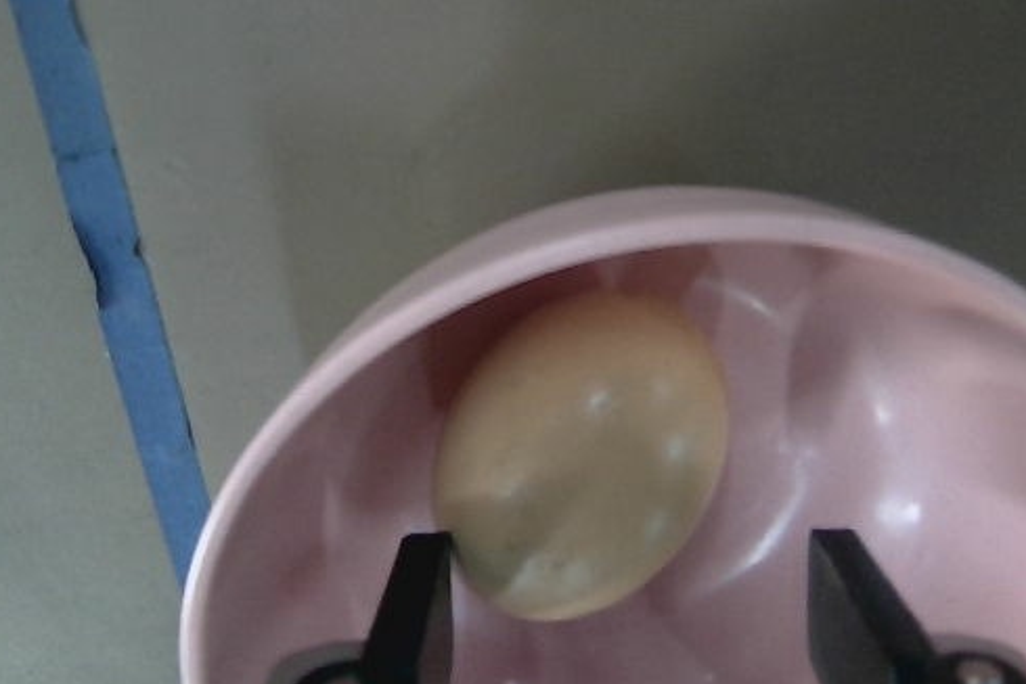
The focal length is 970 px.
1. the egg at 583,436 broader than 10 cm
no
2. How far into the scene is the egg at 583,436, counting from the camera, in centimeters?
13.9 cm
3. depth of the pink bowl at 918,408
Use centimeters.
15.8 cm
